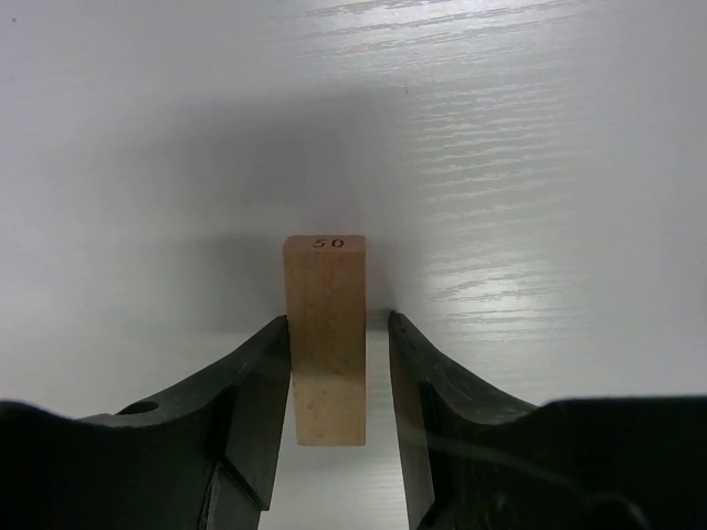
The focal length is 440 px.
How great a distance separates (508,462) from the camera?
0.042 meters

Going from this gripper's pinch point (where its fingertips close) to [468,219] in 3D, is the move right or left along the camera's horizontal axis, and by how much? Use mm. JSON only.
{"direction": "right", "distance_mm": 41}

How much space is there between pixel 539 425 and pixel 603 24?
0.124m

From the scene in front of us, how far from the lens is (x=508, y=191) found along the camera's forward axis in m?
0.134

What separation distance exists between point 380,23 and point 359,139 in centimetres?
3.1

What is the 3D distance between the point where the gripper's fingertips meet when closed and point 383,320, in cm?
1.5

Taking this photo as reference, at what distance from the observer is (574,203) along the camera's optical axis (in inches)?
5.32

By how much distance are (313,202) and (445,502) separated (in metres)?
0.094

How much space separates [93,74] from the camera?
0.122m

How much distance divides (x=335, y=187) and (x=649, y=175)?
0.096 m

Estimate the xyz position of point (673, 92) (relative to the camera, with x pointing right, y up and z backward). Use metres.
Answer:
(0.090, 0.050, -0.122)

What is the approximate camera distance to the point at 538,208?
0.136m

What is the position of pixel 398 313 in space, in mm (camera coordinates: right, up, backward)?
(14, -15, -149)

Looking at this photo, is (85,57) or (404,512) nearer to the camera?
(85,57)

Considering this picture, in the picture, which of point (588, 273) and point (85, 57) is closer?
point (85, 57)

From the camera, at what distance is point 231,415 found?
0.246 ft

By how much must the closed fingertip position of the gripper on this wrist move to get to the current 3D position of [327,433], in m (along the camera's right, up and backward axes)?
(-0.005, -0.039, -0.004)

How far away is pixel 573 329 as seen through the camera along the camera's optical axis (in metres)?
0.153

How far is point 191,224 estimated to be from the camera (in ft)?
0.456

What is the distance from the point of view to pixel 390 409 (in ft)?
0.548

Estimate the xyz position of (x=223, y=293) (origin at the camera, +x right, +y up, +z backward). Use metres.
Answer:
(-0.045, -0.008, -0.148)

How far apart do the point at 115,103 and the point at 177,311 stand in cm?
6.9

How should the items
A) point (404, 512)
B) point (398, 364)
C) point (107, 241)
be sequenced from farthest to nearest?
point (404, 512) → point (107, 241) → point (398, 364)

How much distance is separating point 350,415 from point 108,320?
91 millimetres

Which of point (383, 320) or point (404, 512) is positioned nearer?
point (383, 320)

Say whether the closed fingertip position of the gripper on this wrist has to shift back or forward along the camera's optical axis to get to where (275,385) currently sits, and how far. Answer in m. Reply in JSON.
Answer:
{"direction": "back", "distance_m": 0.035}

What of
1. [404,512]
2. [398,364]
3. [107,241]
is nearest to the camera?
[398,364]
